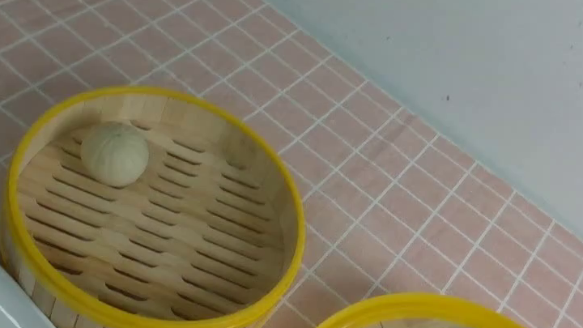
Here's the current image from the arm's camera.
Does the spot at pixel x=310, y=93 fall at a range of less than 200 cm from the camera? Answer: Yes
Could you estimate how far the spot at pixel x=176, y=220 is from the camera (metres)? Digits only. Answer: 0.575
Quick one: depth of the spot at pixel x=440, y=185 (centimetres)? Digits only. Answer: 76.0
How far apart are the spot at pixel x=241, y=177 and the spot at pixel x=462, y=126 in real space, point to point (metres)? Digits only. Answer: 0.287
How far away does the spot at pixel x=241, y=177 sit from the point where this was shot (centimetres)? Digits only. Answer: 61.9
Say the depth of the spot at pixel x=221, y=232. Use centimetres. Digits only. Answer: 58.0
